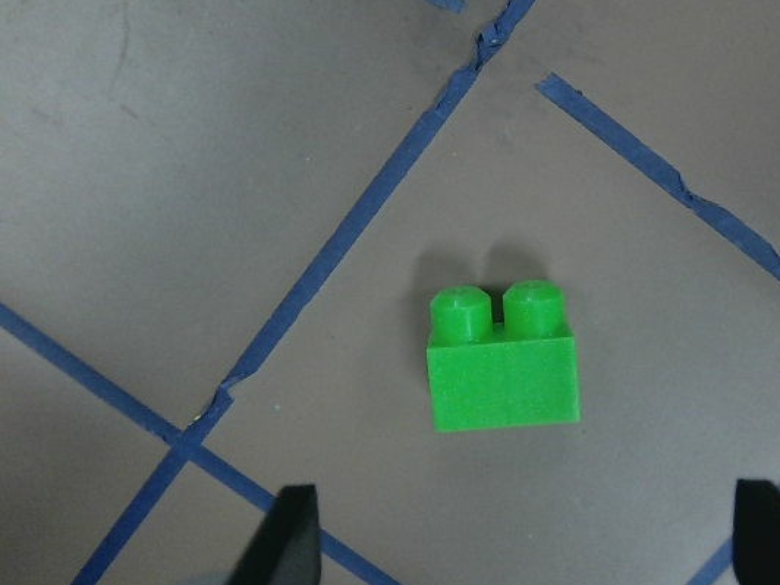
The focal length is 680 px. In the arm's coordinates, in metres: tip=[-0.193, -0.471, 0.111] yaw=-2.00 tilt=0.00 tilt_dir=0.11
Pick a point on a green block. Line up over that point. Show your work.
Green block: pixel (499, 361)
Spot straight below the gripper: (504, 376)
Error right in the image ≈ -0.002 m
Error up in the image ≈ 0.005 m
Image right, in the arm's axes = (cos(yaw), sin(yaw)) = (cos(-2.00), sin(-2.00)) = (-0.416, -0.909)
Image up, in the arm's axes = (-sin(yaw), cos(yaw)) = (0.909, -0.416)
Move = error right × image right + error up × image up = -0.002 × (-0.416, -0.909) + 0.005 × (0.909, -0.416) = (0.005, 0.000) m
Goal = tip + move = (-0.193, -0.471) + (0.005, 0.000) = (-0.188, -0.471) m
Length of the move = √(0.005² + 0.000²) = 0.005 m
Lined up before moving (within 0.02 m)? 0.005 < 0.02, so yes
